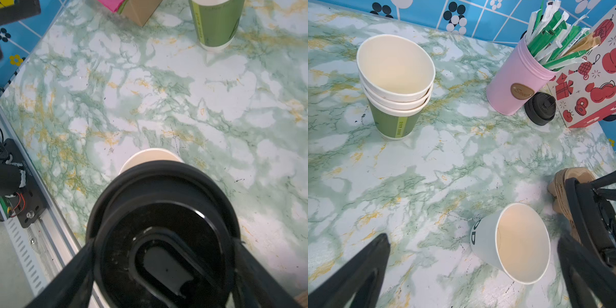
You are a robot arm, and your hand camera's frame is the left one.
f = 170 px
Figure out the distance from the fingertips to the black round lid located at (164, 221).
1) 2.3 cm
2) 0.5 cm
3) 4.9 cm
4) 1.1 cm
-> 1) 2.3 cm
